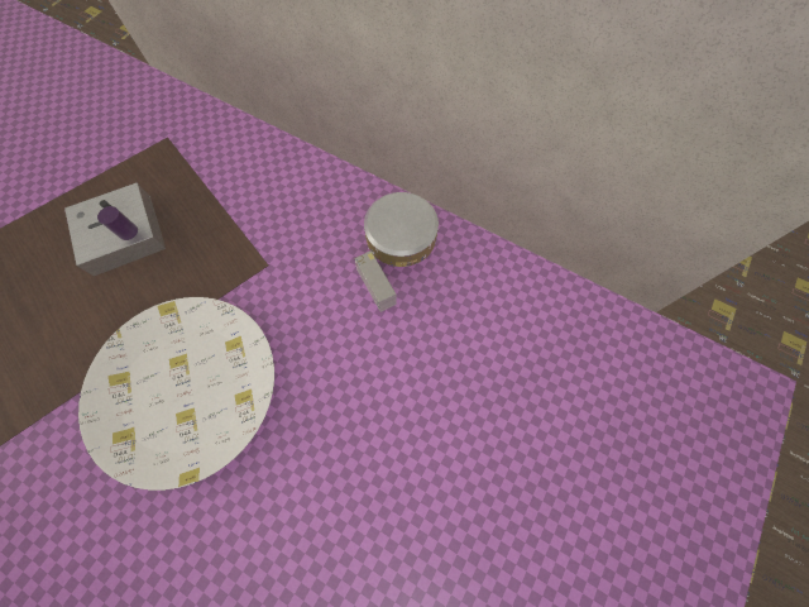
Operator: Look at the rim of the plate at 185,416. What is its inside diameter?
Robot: 0.19 meters.
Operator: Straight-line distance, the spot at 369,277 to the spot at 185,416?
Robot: 0.23 meters.
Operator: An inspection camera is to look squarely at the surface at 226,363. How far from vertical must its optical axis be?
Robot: 0°.
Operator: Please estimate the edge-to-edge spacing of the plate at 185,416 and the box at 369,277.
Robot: 0.12 meters.
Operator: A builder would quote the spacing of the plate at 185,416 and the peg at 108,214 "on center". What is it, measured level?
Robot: 0.19 meters.
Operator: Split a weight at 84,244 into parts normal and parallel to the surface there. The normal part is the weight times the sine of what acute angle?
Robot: 90°.
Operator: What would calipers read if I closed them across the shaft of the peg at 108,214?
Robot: 0.02 meters.
